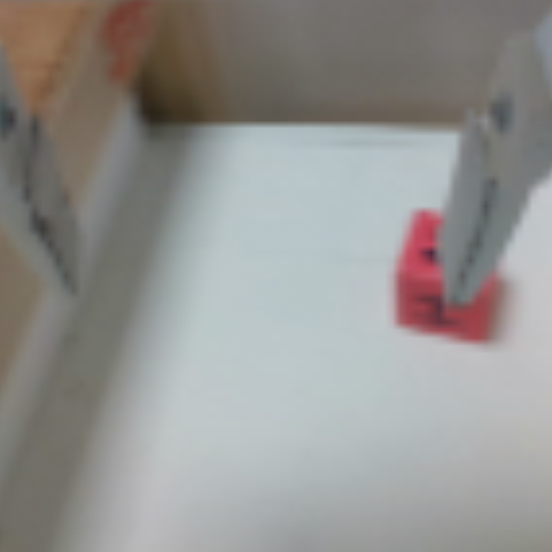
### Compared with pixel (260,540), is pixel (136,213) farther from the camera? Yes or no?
yes

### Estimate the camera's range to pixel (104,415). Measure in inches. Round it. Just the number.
13

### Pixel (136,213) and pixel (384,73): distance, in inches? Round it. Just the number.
5

